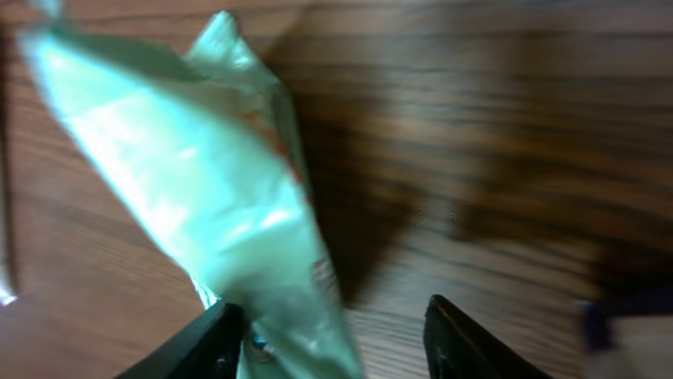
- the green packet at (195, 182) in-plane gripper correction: Left: 0.034 metres, up: 0.037 metres
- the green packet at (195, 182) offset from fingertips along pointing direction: 0.006 metres
